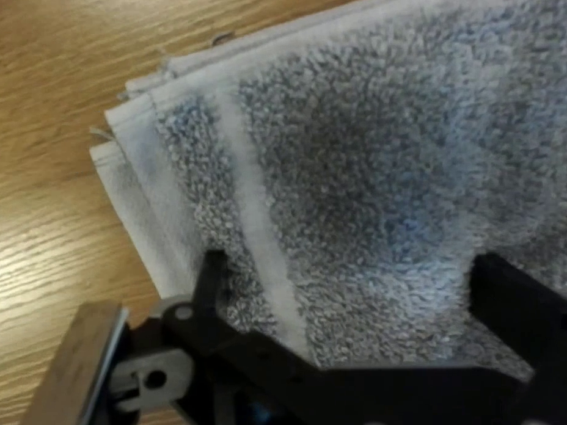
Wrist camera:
(1) quick q: the surface at (549, 398) under 1in from the cam? Answer yes or no.
Solution: No
(2) the surface at (236, 248) vs the surface at (87, 389), which is further away
Solution: surface at (236, 248)
(3) What depth would a depth sensor at the camera report for the surface at (393, 155) in inches? Leave out the unit.
Solution: 5.8
(4) Taking depth into account, what's the distance between the surface at (393, 155) and the surface at (87, 389) in inches? Leave out the unit.
Solution: 4.3
(5) I want to know how far the surface at (91, 14) is from the camera. In inches, please. Leave out the unit.
Solution: 5.6
(6) Estimate depth: the surface at (471, 121). In inches, please. Leave out the unit.
Solution: 5.6
(7) Report the depth value at the surface at (77, 82). In inches, please. Leave out the unit.
Solution: 5.9
